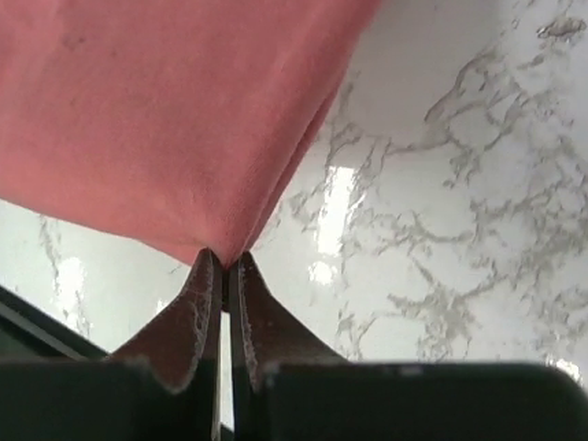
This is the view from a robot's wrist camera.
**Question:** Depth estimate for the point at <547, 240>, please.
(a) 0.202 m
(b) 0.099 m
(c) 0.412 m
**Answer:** (a) 0.202 m

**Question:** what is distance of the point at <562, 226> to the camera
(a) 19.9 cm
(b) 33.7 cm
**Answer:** (a) 19.9 cm

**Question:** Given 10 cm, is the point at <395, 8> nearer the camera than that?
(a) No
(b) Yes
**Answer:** (a) No

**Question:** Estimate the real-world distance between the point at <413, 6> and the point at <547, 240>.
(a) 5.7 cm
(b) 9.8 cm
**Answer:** (b) 9.8 cm

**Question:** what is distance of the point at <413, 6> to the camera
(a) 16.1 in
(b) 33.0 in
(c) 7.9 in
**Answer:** (c) 7.9 in

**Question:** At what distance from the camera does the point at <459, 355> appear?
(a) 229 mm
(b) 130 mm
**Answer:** (a) 229 mm

